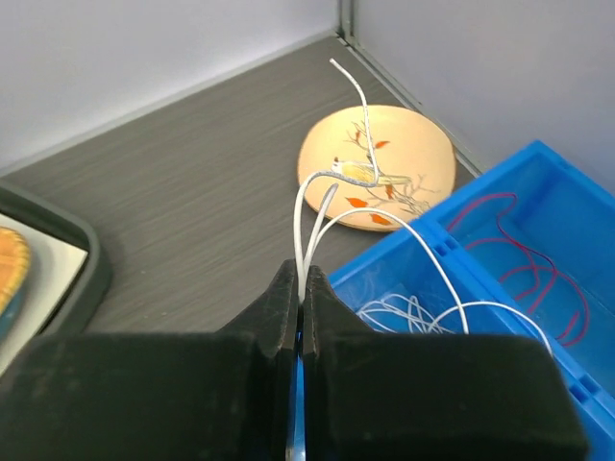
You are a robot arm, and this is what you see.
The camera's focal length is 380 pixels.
Q: Who is nearer to the camera, pixel column 105, row 63 or pixel column 140, row 389? Tell me briefly.
A: It looks like pixel column 140, row 389 is nearer.
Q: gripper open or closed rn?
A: closed, pinching a white strand
Q: how far away is pixel column 565, row 257 from the camera in this shot
A rough figure will do. Tell me briefly.
A: Depth: 39 cm.
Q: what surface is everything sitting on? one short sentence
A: Things are on a grey-brown wood-grain surface with pale panels behind it.
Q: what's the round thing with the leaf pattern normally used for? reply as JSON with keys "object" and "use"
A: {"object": "plate", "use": "serving or holding food"}
Q: How much distance separates the camera from the plate located at column 422, row 155? A rough figure will do. Tell me briefly.
A: Around 48 cm.
Q: Are the camera and pixel column 75, row 258 separated by more than 23 cm? Write 1 for yes and 0 for no.
A: 1
